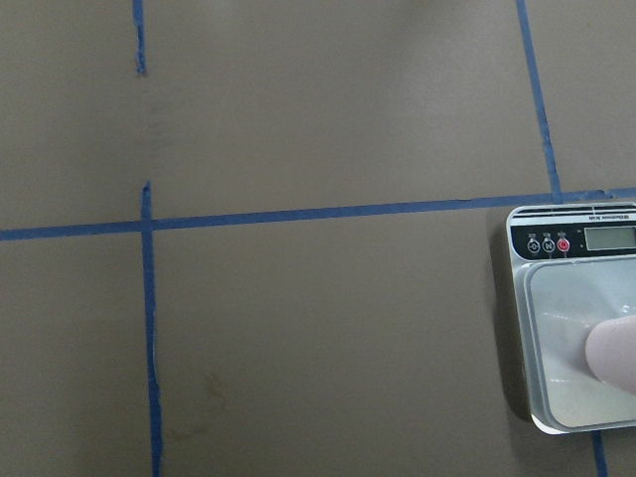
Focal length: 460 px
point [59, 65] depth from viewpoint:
0.449 metres
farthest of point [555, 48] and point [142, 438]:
point [555, 48]
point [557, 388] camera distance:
0.402 metres
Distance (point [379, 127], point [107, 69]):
0.273 metres
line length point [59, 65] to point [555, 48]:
0.509 metres
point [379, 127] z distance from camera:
0.463 metres
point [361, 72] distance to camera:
0.471 metres
